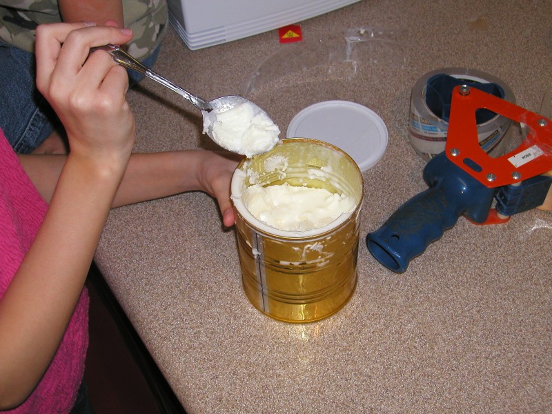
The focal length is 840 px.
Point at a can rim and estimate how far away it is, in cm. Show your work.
Location: (290, 233)
Edge pixels: (234, 205), (363, 192)
Span in the image = √((363 − 234)² + (205 − 192)²) = 130 px
Physical span ≈ 12.1 cm
Depth = focal length × physical span / span in the image = 840 × 12.1 / 130 = 78.2 cm
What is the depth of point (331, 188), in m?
0.879
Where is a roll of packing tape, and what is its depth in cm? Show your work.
Location: (439, 109)
Edge pixels: (410, 116), (515, 102)
Span in the image = √((515 − 410)² + (116 − 102)²) = 106 px
Physical span ≈ 12.7 cm
Depth = focal length × physical span / span in the image = 840 × 12.7 / 106 = 100.6 cm
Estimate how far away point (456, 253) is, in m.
0.940
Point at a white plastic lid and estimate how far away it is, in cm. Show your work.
Location: (343, 130)
Edge pixels: (296, 114), (386, 143)
Span in the image = √((386 − 296)² + (143 − 114)²) = 95 px
Physical span ≈ 12.1 cm
Depth = focal length × physical span / span in the image = 840 × 12.1 / 95 = 107.0 cm
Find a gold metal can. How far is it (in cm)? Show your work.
Location: (303, 254)
Edge pixels: (297, 321), (302, 138)
Span in the image = √((302 − 297)² + (321 − 138)²) = 183 px
Physical span ≈ 18.6 cm
Depth = focal length × physical span / span in the image = 840 × 18.6 / 183 = 85.4 cm
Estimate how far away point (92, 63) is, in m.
0.806
